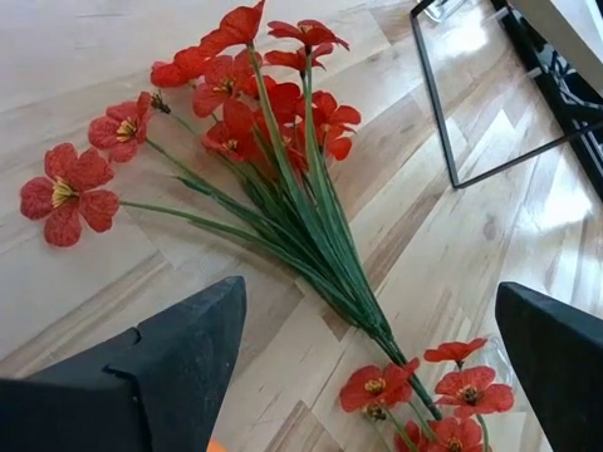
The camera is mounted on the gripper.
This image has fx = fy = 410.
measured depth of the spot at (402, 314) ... 0.267 m
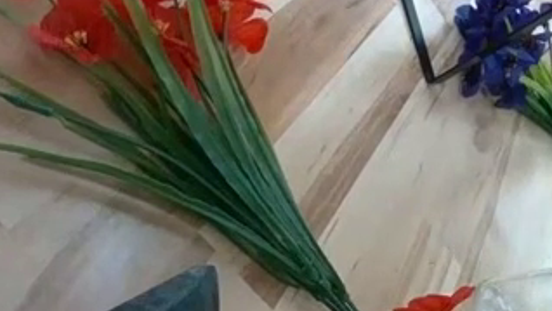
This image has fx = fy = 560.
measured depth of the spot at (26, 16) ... 0.207 m
